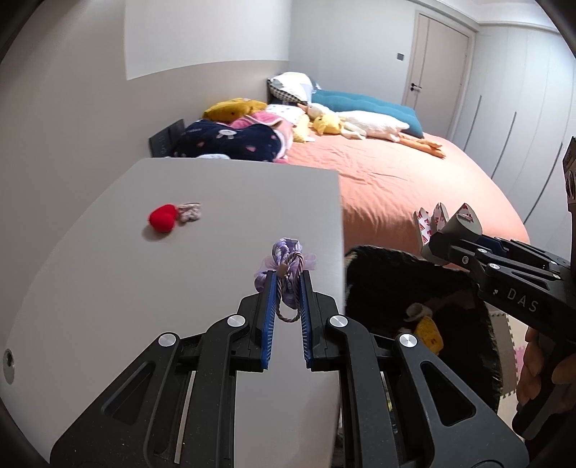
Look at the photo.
(1) Could you check if the spot at pixel (316,219) is closer to the camera than 42 cm? Yes or no?
Solution: Yes
(2) What's the camera-distance offset of the spot at pixel (398,67) beyond the spot at pixel (291,235) in centimeters? Digits only.
Solution: 172.2
(3) please estimate depth for the spot at pixel (169,337)
(in centimeters) Digits only.
Solution: 6.5
(4) What distance separates the spot at pixel (373,267) from the spot at pixel (193,53) in centimeters? Digits only.
Solution: 83.0
(5) Tell me the distance from the camera to the spot at pixel (193,53). (in centimeters) Digits only.
Solution: 52.3
(6) How far away from the viewer does the spot at pixel (373,267) sit in centimeters? Digits only.
Solution: 36.8
